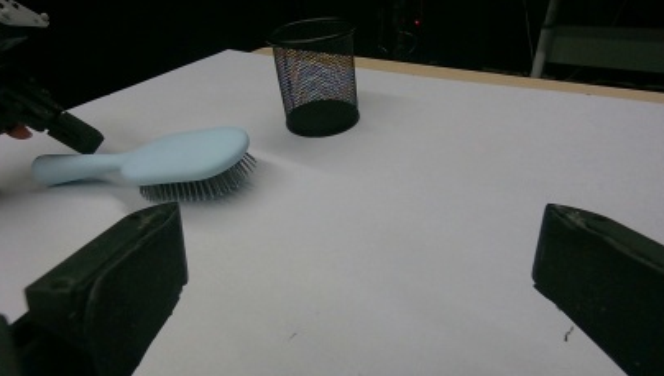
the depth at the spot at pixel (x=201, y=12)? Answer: 133.4 cm
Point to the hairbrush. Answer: (x=155, y=163)
